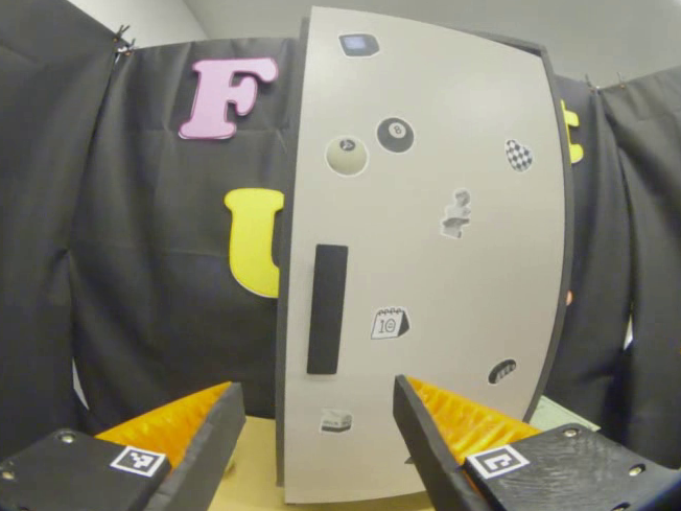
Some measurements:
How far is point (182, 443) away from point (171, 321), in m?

It comes to 0.825 m.

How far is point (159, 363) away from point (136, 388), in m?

It comes to 0.155 m.

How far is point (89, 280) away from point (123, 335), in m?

It comes to 0.208 m.

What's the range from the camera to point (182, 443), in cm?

Close to 9.0 cm.

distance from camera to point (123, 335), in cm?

79.2 cm from the camera.

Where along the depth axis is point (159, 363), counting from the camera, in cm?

It's roughly 80.9 cm from the lens.

